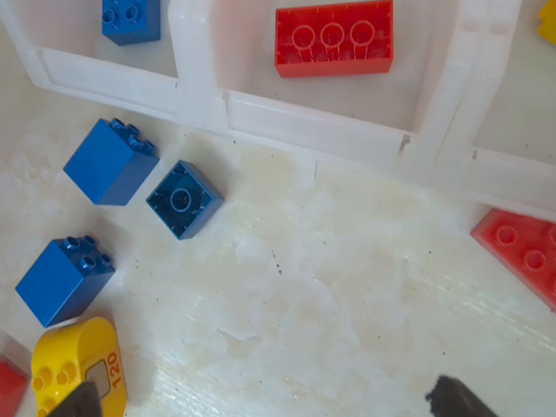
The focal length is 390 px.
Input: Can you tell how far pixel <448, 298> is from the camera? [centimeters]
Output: 22.3 centimeters
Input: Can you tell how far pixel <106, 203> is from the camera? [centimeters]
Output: 23.6 centimeters
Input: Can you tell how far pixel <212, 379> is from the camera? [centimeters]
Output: 24.4 centimeters
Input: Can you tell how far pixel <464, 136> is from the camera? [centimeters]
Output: 16.7 centimeters
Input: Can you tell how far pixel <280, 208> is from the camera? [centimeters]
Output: 23.9 centimeters
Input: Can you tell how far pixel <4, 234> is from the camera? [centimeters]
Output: 27.3 centimeters
